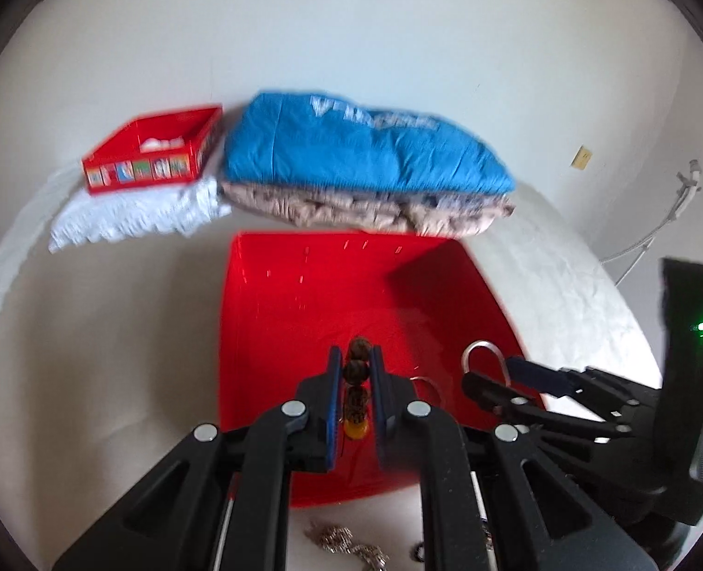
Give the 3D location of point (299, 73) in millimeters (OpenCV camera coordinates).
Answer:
(-110, -444, 471)

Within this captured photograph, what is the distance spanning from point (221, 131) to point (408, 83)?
428mm

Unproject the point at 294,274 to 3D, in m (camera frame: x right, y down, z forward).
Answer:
(-0.063, -0.012, 0.311)

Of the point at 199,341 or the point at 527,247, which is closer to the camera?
the point at 199,341

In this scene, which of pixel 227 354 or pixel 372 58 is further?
pixel 372 58

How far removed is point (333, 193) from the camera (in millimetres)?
393

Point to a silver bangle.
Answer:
(482, 353)

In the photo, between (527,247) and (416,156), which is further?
(527,247)

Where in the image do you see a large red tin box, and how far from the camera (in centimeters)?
(271, 306), 28.8 centimeters

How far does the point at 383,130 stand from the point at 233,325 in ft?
1.182

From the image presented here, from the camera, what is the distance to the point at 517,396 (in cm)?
12.8

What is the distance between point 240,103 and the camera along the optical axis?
1.616ft

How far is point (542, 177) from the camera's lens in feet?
2.503

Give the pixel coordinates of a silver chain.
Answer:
(349, 550)

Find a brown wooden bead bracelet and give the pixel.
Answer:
(356, 376)

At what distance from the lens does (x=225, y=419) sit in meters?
0.154

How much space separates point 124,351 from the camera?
0.211 m

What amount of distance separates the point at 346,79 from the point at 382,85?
8.2cm

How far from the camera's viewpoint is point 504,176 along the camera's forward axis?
0.419 meters

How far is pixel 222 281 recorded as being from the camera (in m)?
0.293

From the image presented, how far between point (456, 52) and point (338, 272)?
23.53 inches
